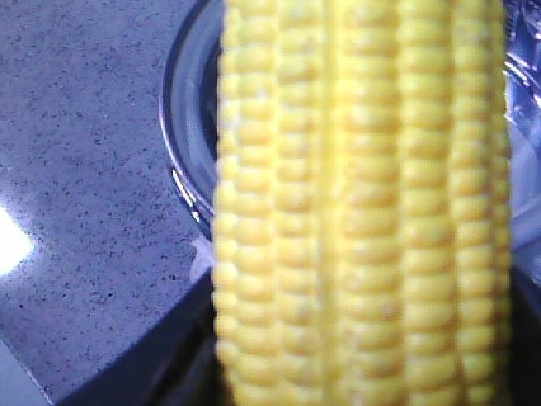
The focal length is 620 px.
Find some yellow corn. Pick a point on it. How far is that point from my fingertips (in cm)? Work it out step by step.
Where the fingertips would meet: pixel (363, 315), depth ≈ 11.7 cm
Yellow corn: pixel (361, 234), depth ≈ 7.8 cm
Ahead = object depth - fingertip depth = 7.8 - 11.7 = -3.9 cm
Right of the fingertips ≈ -0.1 cm
Down from the fingertips ≈ -2.1 cm
Straight-line distance = sqrt(ahead^2 + right^2 + down^2) = sqrt((-3.9)^2 + (-0.1)^2 + (-2.1)^2) = 4.4 cm
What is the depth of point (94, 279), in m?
0.415
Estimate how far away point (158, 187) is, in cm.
45.1
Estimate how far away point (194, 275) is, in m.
0.376
